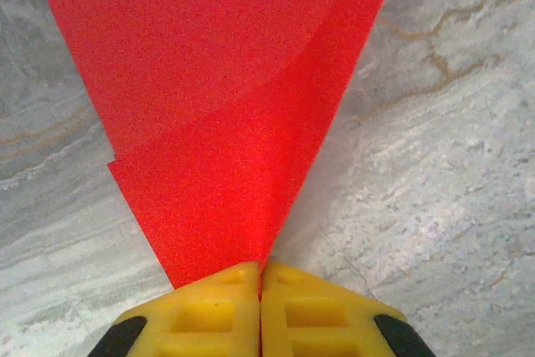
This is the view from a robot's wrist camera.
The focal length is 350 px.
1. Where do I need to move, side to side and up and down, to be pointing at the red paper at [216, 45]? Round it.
Slide 0 in to the left and 2 in up.
